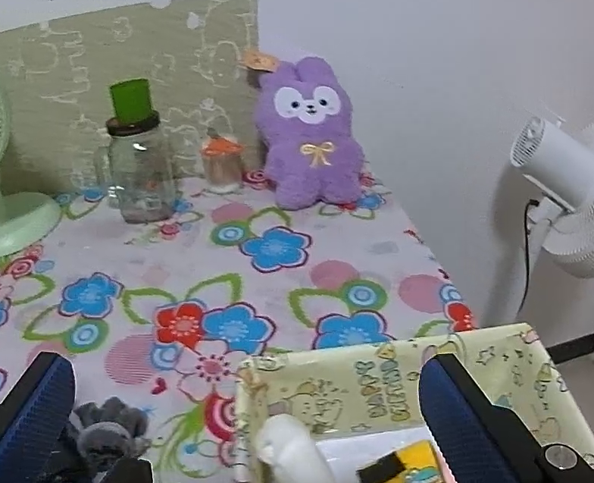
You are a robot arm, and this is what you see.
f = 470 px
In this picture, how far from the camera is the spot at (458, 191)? Approximately 840 millimetres.
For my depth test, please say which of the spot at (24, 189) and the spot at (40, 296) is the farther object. The spot at (24, 189) is more distant.
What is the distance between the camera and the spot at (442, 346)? That's 279 millimetres.
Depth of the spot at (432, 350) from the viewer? Maybe 279 millimetres.
